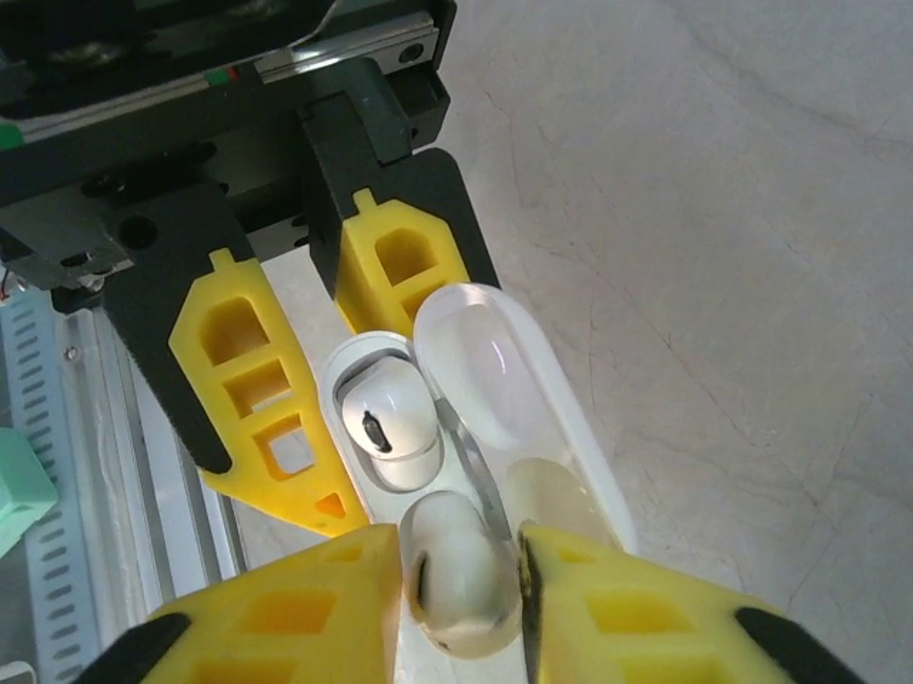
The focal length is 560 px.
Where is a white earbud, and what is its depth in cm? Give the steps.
Pixel: (388, 405)
Edges: (363, 372), (433, 476)
Size in the image = sqrt((433 - 363)**2 + (476 - 372)**2) = 125 px
Actual size ~ 2.1 cm
Depth = focal length * actual size / size in the image = 560 * 2.1 / 125 = 9.4 cm
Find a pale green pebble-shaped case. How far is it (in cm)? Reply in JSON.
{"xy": [26, 490], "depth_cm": 32.1}
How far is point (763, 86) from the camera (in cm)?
31.1
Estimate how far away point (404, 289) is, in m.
0.107
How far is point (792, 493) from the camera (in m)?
0.258
